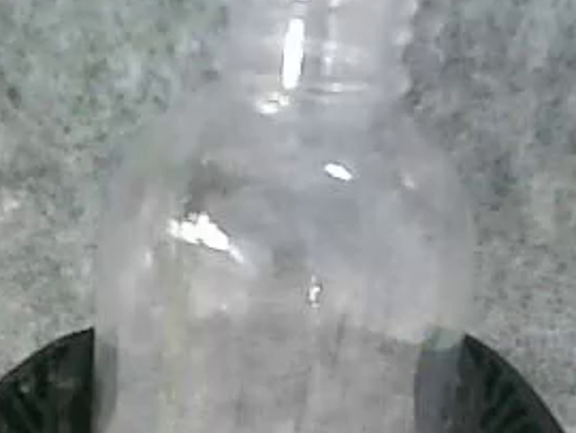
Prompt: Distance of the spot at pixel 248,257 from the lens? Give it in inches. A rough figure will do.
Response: It's roughly 5 in from the lens.

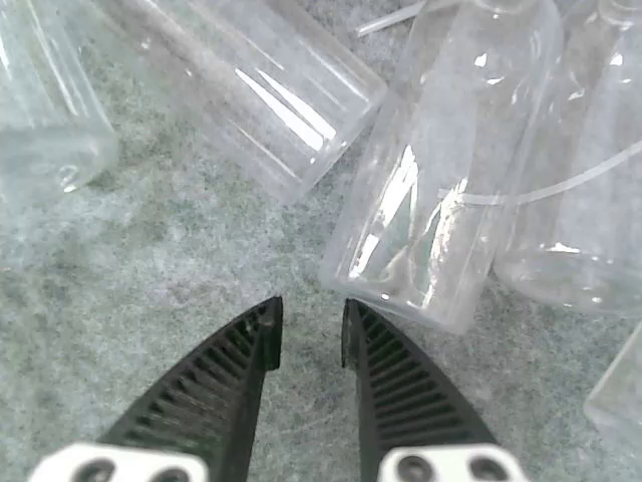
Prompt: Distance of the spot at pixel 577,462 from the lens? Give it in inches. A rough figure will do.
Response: It's roughly 6 in from the lens.

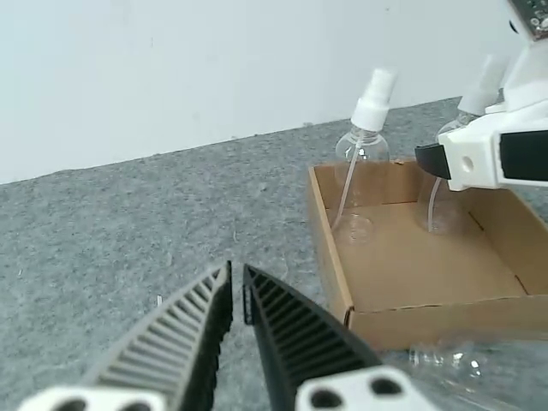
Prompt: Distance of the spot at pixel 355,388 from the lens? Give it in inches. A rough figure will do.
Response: It's roughly 3 in from the lens.

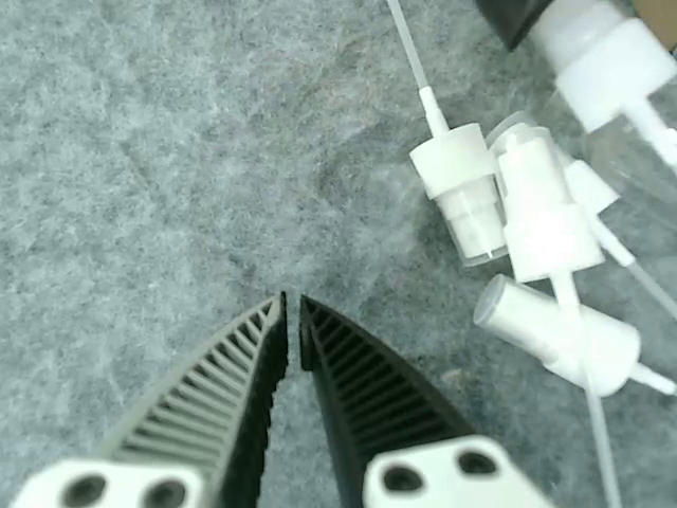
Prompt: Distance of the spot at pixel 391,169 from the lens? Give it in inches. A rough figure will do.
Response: It's roughly 6 in from the lens.

